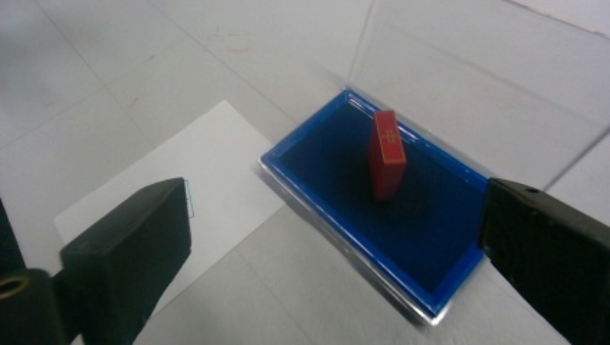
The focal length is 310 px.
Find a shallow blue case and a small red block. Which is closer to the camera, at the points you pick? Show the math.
Shallow blue case: pixel (432, 243), depth ≈ 16.6 cm
Small red block: pixel (387, 154), depth ≈ 14.6 cm
Comparison: 14.6 < 16.6
Closer to the camera: small red block
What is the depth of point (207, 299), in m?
0.179
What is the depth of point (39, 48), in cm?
31.8
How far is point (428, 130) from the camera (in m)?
0.221
